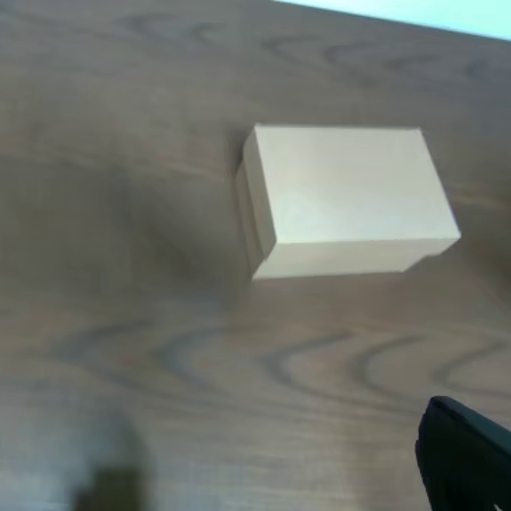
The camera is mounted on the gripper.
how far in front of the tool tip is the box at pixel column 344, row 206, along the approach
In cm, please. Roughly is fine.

36 centimeters

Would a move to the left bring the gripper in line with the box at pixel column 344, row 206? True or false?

False

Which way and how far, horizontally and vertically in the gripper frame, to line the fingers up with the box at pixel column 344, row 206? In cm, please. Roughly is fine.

14 centimeters to the right and 8 centimeters down

